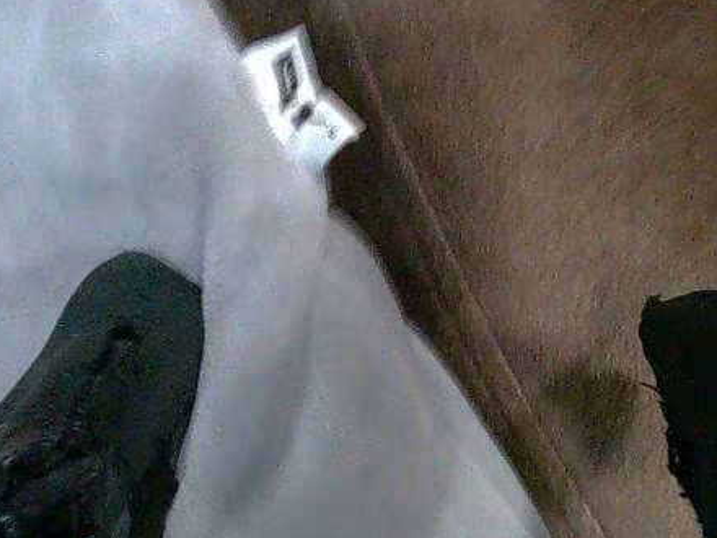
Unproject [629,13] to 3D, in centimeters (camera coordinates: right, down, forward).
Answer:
(5.3, -5.0, 12.6)

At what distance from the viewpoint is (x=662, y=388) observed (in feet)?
0.327

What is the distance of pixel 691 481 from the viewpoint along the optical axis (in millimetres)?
88

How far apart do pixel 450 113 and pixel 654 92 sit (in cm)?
3.9

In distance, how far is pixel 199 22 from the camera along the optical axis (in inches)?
3.94

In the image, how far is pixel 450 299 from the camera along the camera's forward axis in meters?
0.127

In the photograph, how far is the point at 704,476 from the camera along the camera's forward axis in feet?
0.275

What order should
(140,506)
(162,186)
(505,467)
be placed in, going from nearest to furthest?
(140,506), (162,186), (505,467)

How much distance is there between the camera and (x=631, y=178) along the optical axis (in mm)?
126

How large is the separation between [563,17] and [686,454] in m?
0.085

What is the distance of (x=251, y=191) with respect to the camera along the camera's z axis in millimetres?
93

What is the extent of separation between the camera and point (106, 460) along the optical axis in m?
0.066

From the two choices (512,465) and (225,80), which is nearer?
(225,80)

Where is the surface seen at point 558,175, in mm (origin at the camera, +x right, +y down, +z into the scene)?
(39, -18, 127)

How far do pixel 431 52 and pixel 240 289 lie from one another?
6.8 cm

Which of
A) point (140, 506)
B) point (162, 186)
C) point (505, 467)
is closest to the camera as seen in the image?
point (140, 506)

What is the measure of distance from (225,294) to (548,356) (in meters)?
0.065

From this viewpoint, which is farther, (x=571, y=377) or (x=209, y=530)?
(x=571, y=377)

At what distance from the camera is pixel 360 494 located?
9.8 centimetres

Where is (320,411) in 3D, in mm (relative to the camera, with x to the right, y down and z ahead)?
(-5, 20, 96)

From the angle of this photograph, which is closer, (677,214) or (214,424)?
(214,424)

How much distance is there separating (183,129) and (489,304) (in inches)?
2.54
